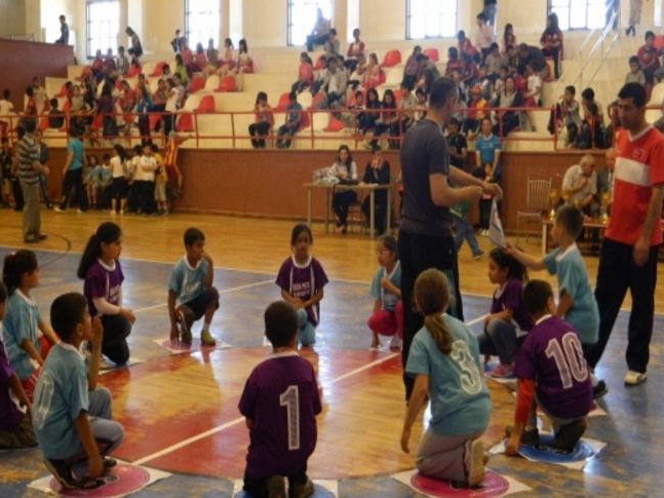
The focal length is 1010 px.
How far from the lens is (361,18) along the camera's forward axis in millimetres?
25595

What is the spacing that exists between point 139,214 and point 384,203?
20.9ft

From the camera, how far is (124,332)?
23.7ft

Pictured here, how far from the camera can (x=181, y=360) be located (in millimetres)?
7514

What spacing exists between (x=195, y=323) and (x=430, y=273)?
4313 millimetres

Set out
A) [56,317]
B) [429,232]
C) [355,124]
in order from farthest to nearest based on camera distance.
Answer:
[355,124], [429,232], [56,317]

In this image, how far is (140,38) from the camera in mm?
29835

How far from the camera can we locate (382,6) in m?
25.3

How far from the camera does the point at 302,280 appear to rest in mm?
8015

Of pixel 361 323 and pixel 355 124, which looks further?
pixel 355 124

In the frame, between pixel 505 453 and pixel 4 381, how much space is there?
8.76ft

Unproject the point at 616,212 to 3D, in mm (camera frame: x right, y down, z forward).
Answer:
(1866, -242, 6636)

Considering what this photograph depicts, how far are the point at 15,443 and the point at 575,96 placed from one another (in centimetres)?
1497

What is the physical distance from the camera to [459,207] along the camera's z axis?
14.2 m

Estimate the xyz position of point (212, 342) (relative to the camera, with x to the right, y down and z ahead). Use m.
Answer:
(-0.95, 0.75, 8.08)

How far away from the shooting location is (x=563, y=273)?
6.13 metres

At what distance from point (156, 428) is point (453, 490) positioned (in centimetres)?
189

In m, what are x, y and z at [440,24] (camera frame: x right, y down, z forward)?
(2.65, -5.48, 24.64)

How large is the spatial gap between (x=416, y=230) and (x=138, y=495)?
2230 mm

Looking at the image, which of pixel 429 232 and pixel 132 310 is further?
pixel 132 310

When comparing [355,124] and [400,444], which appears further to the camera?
[355,124]

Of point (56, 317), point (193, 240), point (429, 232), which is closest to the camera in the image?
point (56, 317)

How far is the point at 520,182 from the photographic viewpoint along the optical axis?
55.7 feet
